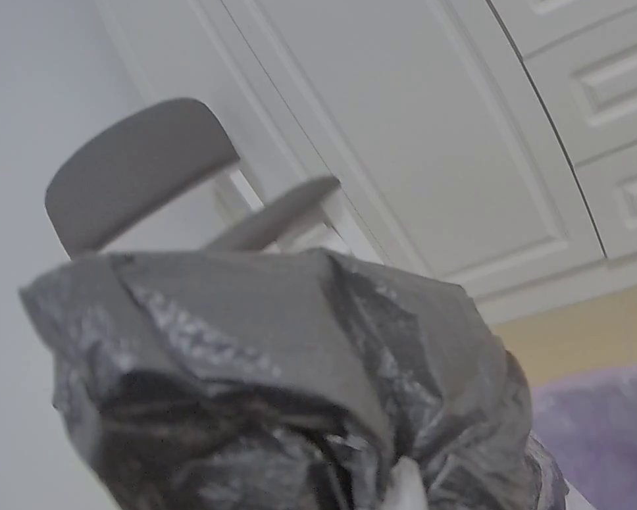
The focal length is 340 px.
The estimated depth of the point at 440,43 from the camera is 0.45 metres.
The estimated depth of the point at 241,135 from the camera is 0.77 metres.
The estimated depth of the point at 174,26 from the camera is 0.73 metres.
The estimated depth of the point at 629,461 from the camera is 0.14 metres.
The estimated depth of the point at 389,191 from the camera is 0.63 metres.
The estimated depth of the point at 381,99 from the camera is 0.55 metres.
